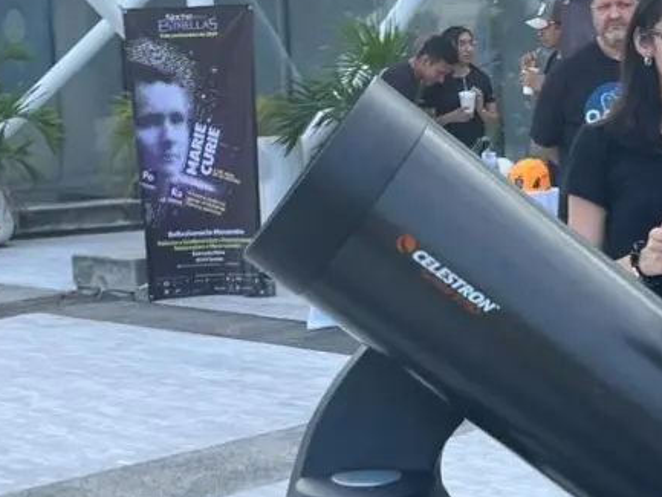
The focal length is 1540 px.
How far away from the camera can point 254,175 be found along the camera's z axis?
9943mm

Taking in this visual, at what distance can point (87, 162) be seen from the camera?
18.0 meters

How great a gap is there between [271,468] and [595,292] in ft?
14.5

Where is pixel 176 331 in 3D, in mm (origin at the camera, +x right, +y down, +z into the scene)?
(-889, 480, 9064)

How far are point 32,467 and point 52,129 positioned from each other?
8789 millimetres

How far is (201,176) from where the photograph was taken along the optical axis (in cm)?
996

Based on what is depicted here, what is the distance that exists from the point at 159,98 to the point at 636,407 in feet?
28.3

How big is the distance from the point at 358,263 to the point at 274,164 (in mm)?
9531

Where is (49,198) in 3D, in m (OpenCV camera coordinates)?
(-3.17, -0.57, 17.94)

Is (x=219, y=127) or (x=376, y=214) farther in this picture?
(x=219, y=127)

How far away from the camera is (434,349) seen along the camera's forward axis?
1475 mm

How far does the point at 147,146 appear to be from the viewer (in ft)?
32.7

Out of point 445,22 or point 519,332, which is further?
point 445,22

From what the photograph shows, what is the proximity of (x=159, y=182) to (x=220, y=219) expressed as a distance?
0.45 meters

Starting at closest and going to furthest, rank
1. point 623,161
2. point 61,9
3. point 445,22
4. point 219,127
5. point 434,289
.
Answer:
point 434,289, point 623,161, point 219,127, point 445,22, point 61,9

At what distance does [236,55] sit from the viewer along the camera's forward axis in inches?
386

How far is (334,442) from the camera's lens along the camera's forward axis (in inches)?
62.8

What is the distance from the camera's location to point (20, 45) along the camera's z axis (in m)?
17.6

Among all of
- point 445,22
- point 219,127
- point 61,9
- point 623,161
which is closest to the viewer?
point 623,161

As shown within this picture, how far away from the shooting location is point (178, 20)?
32.2ft

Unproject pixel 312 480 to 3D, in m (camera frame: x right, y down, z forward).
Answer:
(-0.02, 0.24, 1.60)

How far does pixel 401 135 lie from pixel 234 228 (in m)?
8.59
